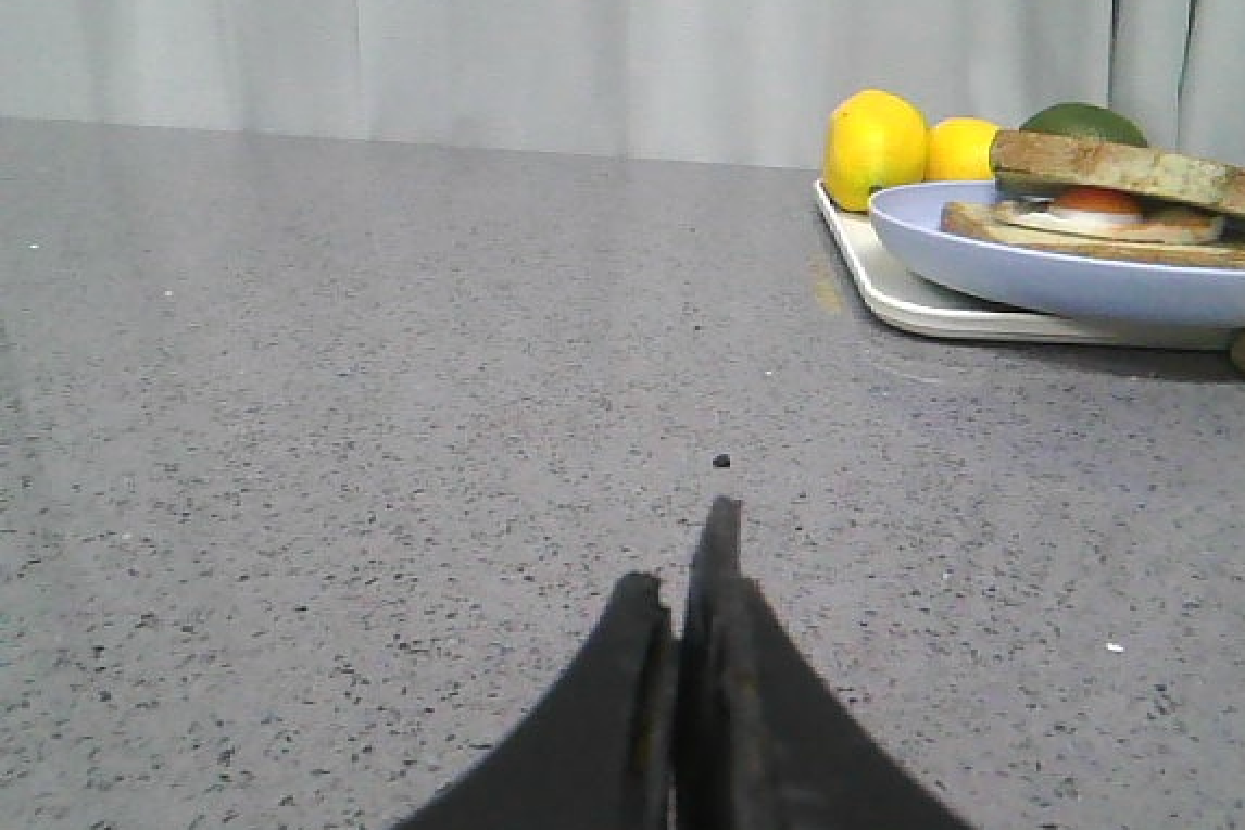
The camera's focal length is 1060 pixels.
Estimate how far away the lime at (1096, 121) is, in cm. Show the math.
Actual size ≈ 6.0 cm
Endpoints: (1035, 113), (1140, 128)
Size in pixels = √((1140 - 1035)² + (128 - 113)²) = 106 px
Depth = focal length · actual size / size in pixels = 1060 · 6.0 / 106 = 60.0 cm
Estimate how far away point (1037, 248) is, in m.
0.470
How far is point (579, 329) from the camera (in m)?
0.438
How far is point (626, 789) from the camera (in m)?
0.074
